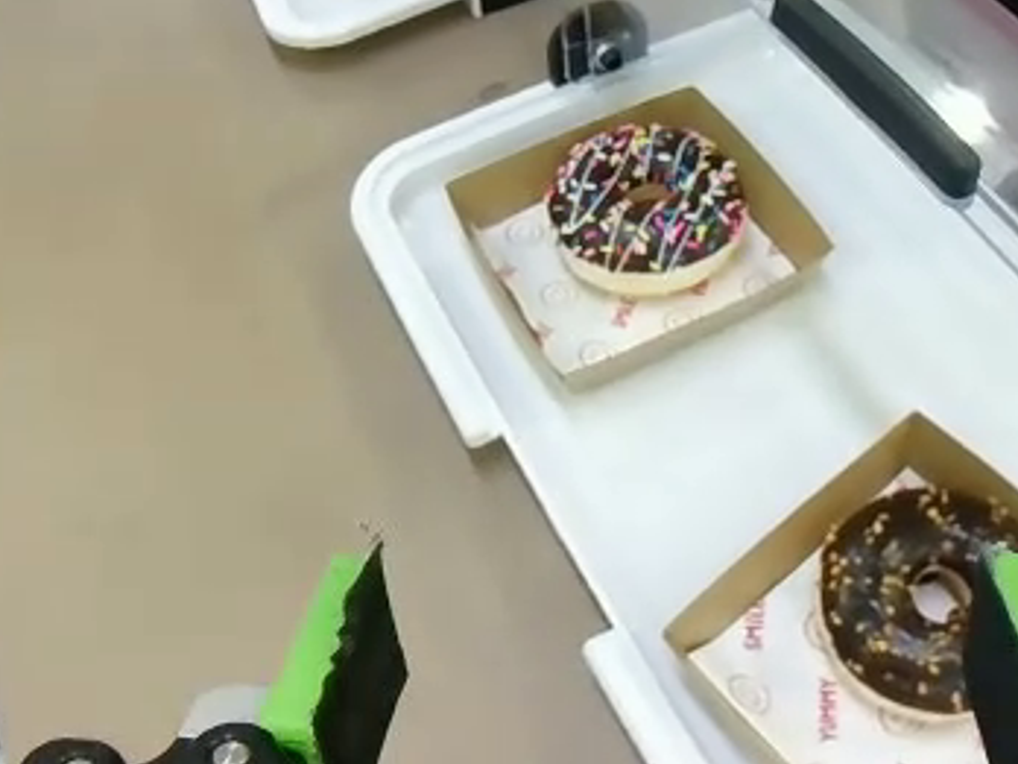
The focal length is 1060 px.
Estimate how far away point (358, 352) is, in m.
0.49
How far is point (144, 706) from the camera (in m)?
0.38
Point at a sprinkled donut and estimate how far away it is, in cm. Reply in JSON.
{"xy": [647, 209], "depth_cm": 48.4}
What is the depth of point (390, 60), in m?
0.61
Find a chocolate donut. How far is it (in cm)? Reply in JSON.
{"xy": [902, 540], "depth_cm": 39.1}
